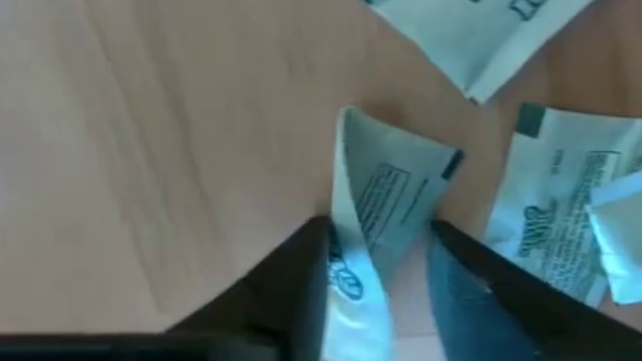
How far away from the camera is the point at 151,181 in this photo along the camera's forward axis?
0.11 m

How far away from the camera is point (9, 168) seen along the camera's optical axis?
0.361 ft

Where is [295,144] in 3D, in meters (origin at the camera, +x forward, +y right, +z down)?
(0.102, -0.005, -0.008)

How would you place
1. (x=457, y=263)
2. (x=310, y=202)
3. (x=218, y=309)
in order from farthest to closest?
(x=310, y=202), (x=457, y=263), (x=218, y=309)

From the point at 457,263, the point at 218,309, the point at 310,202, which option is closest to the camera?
the point at 218,309

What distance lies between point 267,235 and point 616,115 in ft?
0.27

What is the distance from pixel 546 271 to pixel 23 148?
0.12m

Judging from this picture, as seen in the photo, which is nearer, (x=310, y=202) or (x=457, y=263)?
(x=457, y=263)

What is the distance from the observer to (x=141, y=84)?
3.90 inches

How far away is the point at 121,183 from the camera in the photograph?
109 mm

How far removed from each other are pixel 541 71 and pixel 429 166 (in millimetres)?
30

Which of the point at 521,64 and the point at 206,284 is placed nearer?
the point at 521,64

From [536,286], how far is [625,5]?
0.188 ft

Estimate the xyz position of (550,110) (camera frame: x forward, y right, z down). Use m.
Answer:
(0.093, 0.047, -0.014)

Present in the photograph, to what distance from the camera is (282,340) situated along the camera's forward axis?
64 mm

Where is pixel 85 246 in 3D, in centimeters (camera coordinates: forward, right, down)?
(11.7, -5.8, 1.6)

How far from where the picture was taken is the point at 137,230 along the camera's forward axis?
0.376 feet

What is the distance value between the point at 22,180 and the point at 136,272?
34 millimetres

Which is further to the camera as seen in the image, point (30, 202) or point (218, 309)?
point (30, 202)

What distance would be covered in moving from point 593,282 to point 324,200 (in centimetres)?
6.5

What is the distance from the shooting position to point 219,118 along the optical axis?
0.10 meters

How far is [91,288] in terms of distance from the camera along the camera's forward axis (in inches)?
4.84

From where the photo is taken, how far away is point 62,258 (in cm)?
11.9
